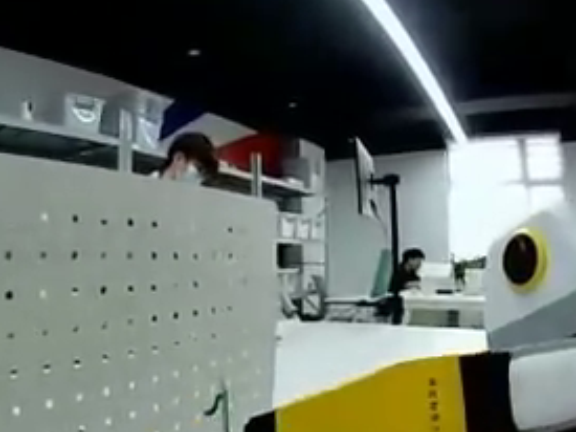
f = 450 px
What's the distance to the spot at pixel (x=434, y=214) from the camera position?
The camera is 5.5 meters from the spot at pixel (x=434, y=214).
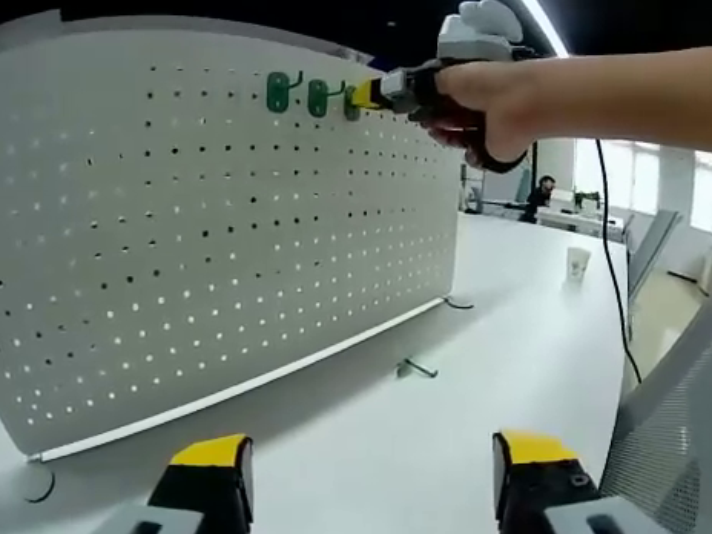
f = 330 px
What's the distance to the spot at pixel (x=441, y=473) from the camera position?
The camera is 0.2 meters from the spot at pixel (x=441, y=473).
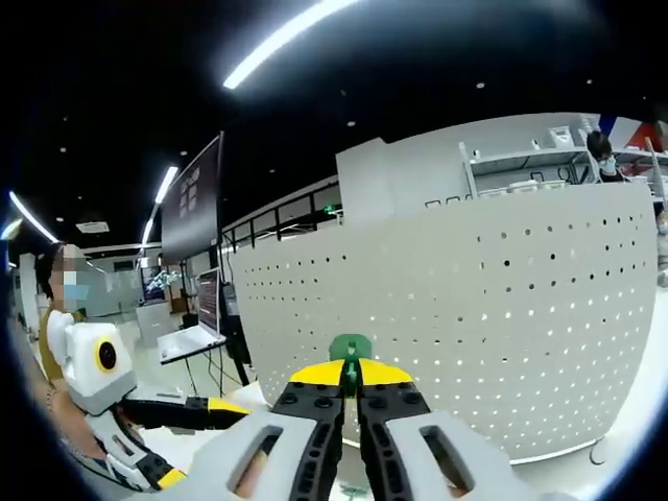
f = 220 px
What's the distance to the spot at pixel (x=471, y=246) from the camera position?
The camera is 0.2 meters from the spot at pixel (x=471, y=246).
